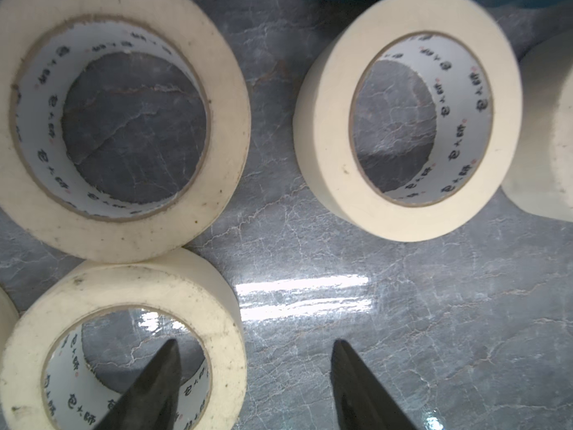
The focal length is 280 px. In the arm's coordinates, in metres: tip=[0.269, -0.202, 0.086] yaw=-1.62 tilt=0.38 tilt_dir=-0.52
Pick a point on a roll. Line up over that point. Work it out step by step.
Roll: at (425, 28)
Spot straight below the gripper: (230, 267)
Offset right in the picture ~ 0.091 m
Offset up in the picture ~ 0.121 m
Picture right, in the arm's axes = (cos(yaw), sin(yaw)) = (cos(-1.62), sin(-1.62)) = (-0.049, -0.999)
Picture up, in the arm's axes = (-sin(yaw), cos(yaw)) = (0.999, -0.049)
Move = offset right * picture right + offset up * picture up = 0.091 * (-0.049, -0.999) + 0.121 * (0.999, -0.049) = (0.116, -0.097) m
Goal = tip + move = (0.269, -0.202) + (0.116, -0.097) = (0.385, -0.299) m
Length of the move = sqrt(0.116**2 + (-0.097)**2) = 0.151 m
Lined up before moving (within 0.02 m)? 0.151 >= 0.02, so no
